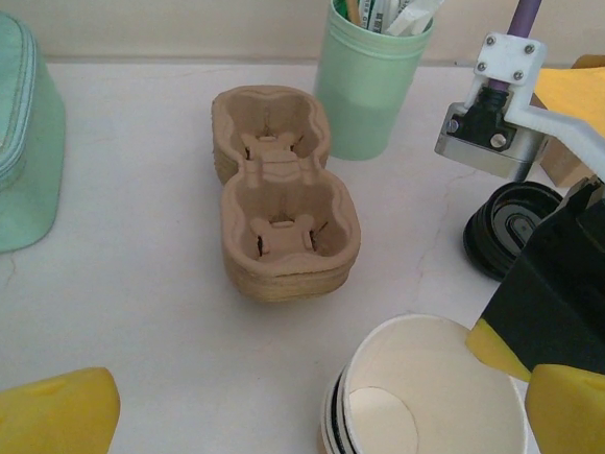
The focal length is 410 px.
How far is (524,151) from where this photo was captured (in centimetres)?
16.1

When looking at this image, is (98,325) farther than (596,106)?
No

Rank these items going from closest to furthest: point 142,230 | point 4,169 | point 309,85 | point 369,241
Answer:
point 4,169, point 142,230, point 369,241, point 309,85

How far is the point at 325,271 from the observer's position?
300mm

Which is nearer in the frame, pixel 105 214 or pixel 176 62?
pixel 105 214

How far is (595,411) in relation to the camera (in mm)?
70

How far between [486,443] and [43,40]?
645 millimetres

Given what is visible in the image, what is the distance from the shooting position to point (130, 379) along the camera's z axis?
31.6 centimetres

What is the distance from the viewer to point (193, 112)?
503 millimetres

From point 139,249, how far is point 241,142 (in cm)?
13.9

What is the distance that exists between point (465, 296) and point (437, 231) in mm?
80

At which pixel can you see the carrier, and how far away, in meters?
(284, 231), 0.361 meters

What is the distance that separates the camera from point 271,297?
315 mm

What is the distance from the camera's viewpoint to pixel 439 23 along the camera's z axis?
2.078 ft

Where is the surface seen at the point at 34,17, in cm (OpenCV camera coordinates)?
(-32.8, -25.7, 51.3)

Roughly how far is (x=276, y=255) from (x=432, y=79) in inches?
16.97

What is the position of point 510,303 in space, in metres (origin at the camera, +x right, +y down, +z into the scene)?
(0.088, 0.032, 0.169)

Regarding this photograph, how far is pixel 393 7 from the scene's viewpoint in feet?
1.329
